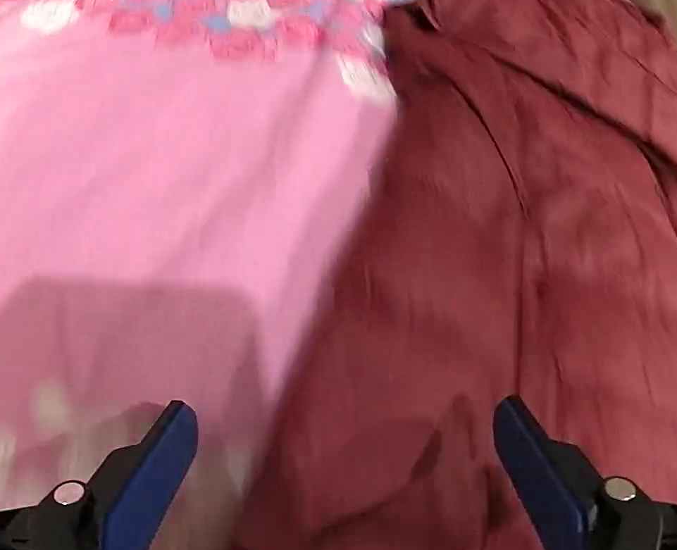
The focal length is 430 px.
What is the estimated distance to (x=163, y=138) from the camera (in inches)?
6.14

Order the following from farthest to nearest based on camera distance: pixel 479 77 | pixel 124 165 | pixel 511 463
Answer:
pixel 479 77
pixel 124 165
pixel 511 463

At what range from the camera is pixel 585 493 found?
2.66 inches

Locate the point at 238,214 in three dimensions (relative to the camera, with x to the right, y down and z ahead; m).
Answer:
(-0.035, -0.021, 0.149)

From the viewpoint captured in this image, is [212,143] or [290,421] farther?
[212,143]

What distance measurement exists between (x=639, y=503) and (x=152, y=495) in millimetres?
99

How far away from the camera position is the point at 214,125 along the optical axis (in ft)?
0.55

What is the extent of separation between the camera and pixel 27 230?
120 millimetres

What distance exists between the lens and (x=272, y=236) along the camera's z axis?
0.487ft

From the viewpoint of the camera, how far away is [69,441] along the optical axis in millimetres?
97

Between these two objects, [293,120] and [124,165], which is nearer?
[124,165]

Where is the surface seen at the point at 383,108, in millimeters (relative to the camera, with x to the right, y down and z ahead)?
(22, -84, 204)

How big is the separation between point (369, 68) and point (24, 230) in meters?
0.19

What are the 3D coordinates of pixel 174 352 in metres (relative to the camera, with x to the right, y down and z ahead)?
(-0.048, 0.023, 0.119)

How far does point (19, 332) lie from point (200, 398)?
0.06 metres

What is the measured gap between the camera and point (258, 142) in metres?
0.17

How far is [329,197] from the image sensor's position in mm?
165

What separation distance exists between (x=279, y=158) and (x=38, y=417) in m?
0.13

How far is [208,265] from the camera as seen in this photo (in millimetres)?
136

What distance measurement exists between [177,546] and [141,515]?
33 mm

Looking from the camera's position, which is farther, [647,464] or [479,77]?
[479,77]

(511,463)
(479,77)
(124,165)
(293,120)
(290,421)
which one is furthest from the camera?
(479,77)

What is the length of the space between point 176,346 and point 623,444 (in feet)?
0.53
